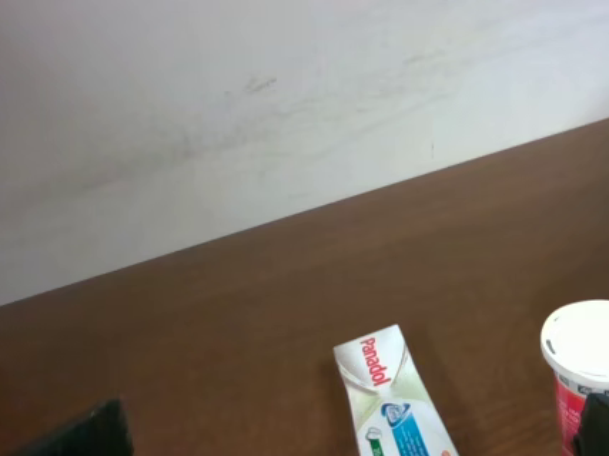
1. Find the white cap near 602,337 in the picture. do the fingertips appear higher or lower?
lower
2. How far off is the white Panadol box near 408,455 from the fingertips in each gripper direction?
right 27 millimetres, down 132 millimetres, forward 105 millimetres
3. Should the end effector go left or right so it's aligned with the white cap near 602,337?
right
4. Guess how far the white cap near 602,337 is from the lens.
roughly 143 millimetres
